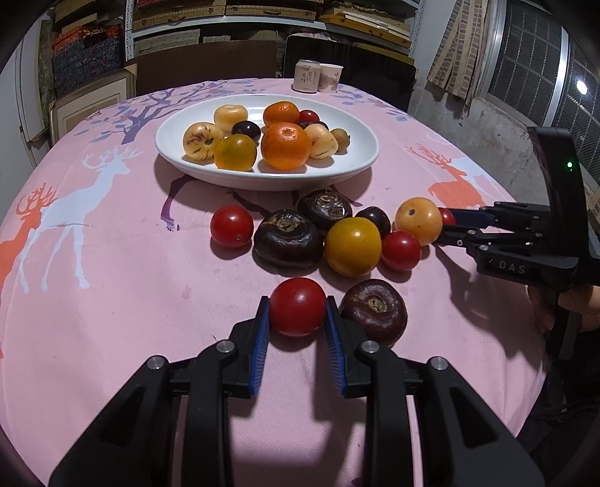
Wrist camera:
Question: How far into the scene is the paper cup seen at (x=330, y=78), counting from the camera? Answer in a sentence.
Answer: The camera is separated from the paper cup seen at (x=330, y=78) by 489 millimetres.

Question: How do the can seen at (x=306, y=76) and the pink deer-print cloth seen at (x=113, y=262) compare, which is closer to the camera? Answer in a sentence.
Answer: Of the can seen at (x=306, y=76) and the pink deer-print cloth seen at (x=113, y=262), the camera is closer to the pink deer-print cloth.

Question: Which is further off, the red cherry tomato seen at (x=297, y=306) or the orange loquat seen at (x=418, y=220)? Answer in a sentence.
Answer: Of the two, the red cherry tomato seen at (x=297, y=306) and the orange loquat seen at (x=418, y=220), the farther is the orange loquat.

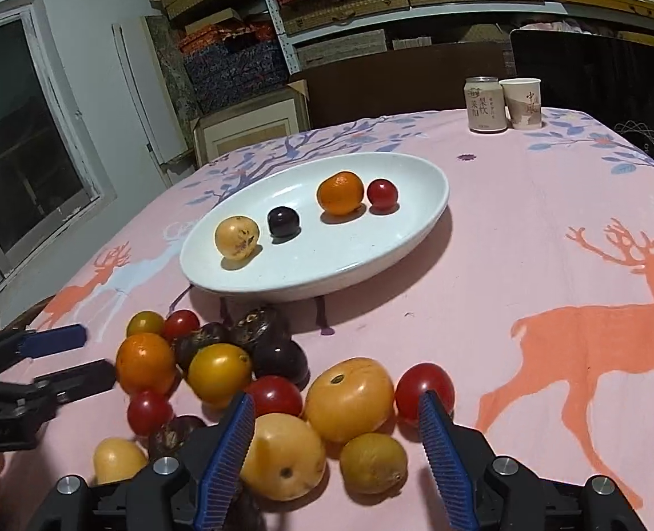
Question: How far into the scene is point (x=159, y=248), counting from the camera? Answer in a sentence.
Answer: The camera is separated from point (x=159, y=248) by 439 millimetres.

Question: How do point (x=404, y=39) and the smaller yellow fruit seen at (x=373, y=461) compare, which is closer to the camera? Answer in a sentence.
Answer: Of point (x=404, y=39) and the smaller yellow fruit seen at (x=373, y=461), the camera is closer to the smaller yellow fruit seen at (x=373, y=461).

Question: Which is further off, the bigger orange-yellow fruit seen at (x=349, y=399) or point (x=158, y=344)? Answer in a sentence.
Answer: Of the two, the bigger orange-yellow fruit seen at (x=349, y=399) and point (x=158, y=344), the farther is point (x=158, y=344).

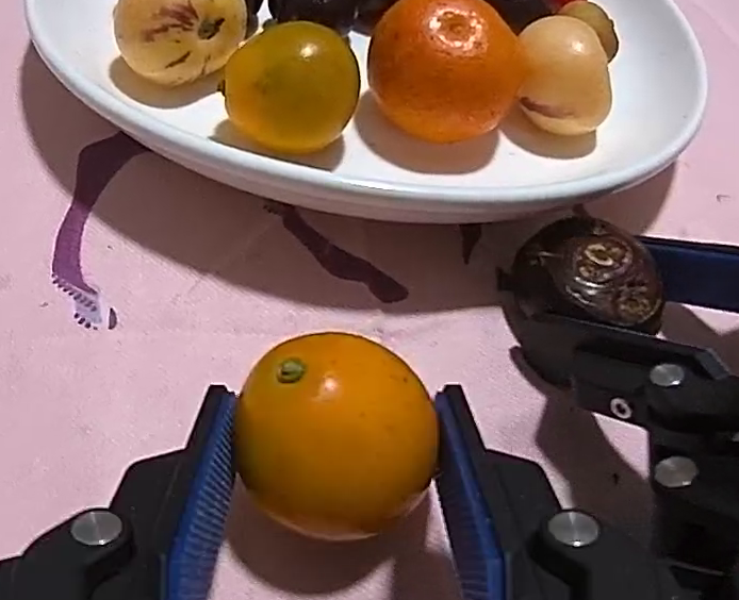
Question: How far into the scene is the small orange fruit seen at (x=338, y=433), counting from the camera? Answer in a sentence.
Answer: The camera is separated from the small orange fruit seen at (x=338, y=433) by 103 millimetres.

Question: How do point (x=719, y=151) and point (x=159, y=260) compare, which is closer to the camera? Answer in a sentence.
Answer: Of point (x=719, y=151) and point (x=159, y=260), the camera is closer to point (x=159, y=260).

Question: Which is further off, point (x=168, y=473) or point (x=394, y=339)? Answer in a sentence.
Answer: Of the two, point (x=168, y=473) and point (x=394, y=339), the farther is point (x=394, y=339).

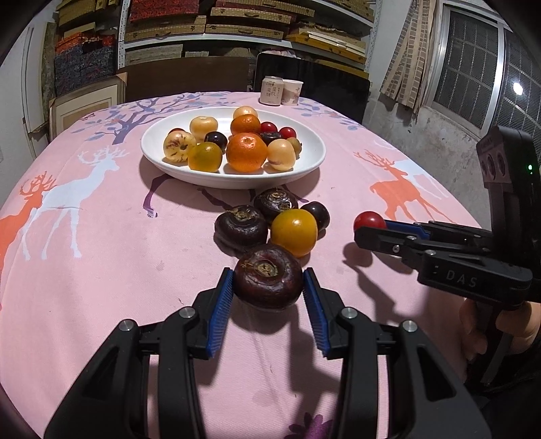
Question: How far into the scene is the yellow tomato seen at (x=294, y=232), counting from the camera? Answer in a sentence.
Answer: The camera is separated from the yellow tomato seen at (x=294, y=232) by 150 millimetres.

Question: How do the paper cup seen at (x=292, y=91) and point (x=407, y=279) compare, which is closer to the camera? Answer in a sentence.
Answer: Of the paper cup seen at (x=292, y=91) and point (x=407, y=279), the camera is closer to point (x=407, y=279).

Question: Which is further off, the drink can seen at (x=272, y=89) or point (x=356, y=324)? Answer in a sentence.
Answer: Of the two, the drink can seen at (x=272, y=89) and point (x=356, y=324), the farther is the drink can seen at (x=272, y=89).

